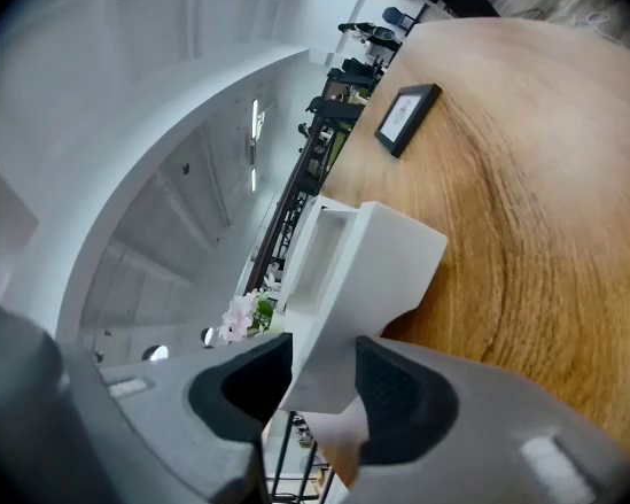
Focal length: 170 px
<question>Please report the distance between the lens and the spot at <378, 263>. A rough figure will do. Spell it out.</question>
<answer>ten centimetres</answer>
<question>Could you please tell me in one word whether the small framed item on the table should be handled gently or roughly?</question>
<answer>Gently</answer>
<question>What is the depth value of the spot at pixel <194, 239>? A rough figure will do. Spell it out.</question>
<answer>three hundred sixty-nine centimetres</answer>
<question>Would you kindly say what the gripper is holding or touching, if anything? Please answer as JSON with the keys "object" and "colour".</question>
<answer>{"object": "box-like item", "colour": "white"}</answer>
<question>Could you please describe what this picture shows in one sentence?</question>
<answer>A tilted wide-angle view shows a gripper with dark fingertips at a white box-like object by a wooden tabletop, with a small black frame on the table and a room with pink flowers and ceiling lights in the background.</answer>
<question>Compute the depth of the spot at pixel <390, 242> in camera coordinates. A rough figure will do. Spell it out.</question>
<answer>ten centimetres</answer>
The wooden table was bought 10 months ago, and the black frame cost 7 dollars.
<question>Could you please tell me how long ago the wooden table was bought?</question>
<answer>The wooden table was bought 10 months ago.</answer>
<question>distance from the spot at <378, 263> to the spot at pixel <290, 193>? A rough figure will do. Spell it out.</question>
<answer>one hundred twenty-five centimetres</answer>
